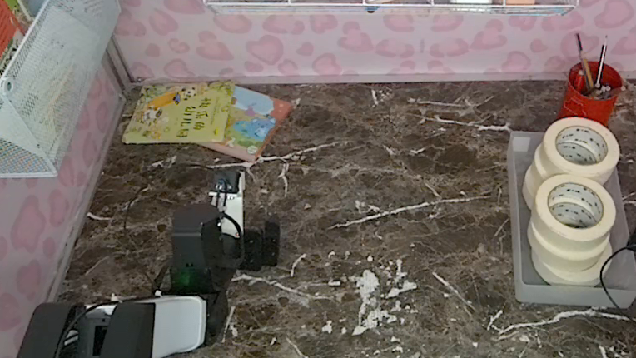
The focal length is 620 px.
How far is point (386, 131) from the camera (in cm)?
115.6
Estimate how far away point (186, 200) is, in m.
1.060
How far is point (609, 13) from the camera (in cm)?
116.4
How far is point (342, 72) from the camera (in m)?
1.274
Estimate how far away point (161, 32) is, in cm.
118.8
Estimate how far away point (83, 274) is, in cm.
97.4
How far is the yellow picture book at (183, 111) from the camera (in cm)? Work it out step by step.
Real size ≈ 20.0 cm
Opposite edges: (131, 111), (235, 111)
Apparent size = 235 - 131 = 104 px
Distance from the camera = focal length × real size / apparent size = 620 × 20.0 / 104 = 119.2 cm
